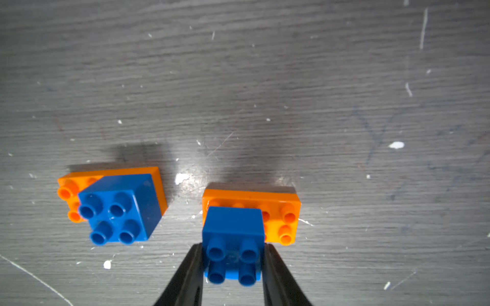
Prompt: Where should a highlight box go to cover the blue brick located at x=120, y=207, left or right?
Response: Left

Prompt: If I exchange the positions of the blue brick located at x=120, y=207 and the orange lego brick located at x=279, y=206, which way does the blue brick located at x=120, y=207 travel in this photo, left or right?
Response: Right

